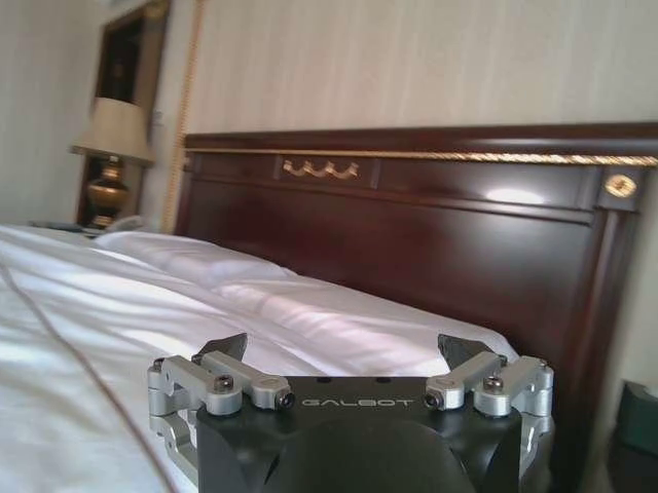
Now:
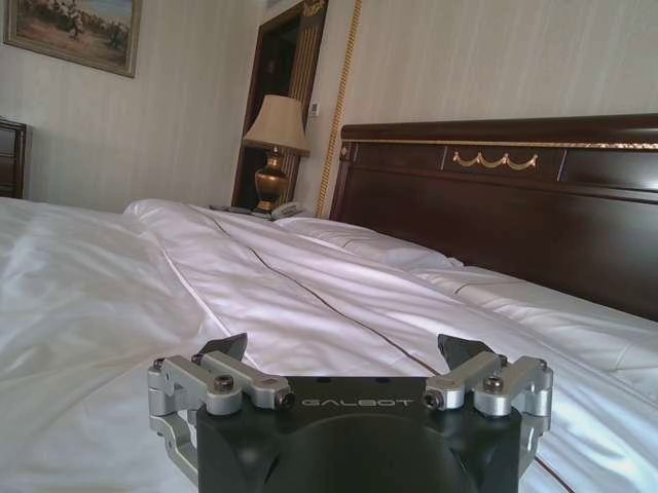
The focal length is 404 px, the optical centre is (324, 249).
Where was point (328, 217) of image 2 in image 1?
[171, 231]
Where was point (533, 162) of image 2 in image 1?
[353, 172]
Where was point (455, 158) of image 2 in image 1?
[288, 168]
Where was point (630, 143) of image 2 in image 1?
[427, 153]
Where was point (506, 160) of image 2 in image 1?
[331, 170]
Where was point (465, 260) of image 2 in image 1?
[299, 270]
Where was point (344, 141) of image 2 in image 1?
[187, 150]
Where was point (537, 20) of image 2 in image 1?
[354, 37]
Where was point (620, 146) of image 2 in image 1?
[420, 156]
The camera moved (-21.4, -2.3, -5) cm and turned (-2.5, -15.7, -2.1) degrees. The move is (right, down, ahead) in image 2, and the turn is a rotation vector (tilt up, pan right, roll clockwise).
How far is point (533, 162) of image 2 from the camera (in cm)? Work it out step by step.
Same point in image 1: (353, 172)
Lens distortion: small
Corrected for the turn = (353, 172) rotated by (2.5, 15.7, 2.1) degrees = (474, 151)
Shift in x = 474 - 533 = -59 px
Pixels from centre = 474 - 324 = 150 px
Depth = (focal length * move right - pixels from centre * move ahead) / shift = (404 * (-21.4) - 150 * (-5)) / (-59) = (-8645.6 - (-750)) / (-59) = -7895.6 / (-59) = 133.8 cm
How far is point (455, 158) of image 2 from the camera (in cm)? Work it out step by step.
Same point in image 1: (288, 168)
Lens distortion: small
Corrected for the turn = (288, 168) rotated by (2.5, 15.7, 2.1) degrees = (403, 149)
Shift in x = 403 - 455 = -52 px
Pixels from centre = 403 - 324 = 79 px
Depth = (focal length * move right - pixels from centre * move ahead) / shift = (404 * (-21.4) - 79 * (-5)) / (-52) = (-8645.6 - (-395)) / (-52) = -8250.6 / (-52) = 158.7 cm
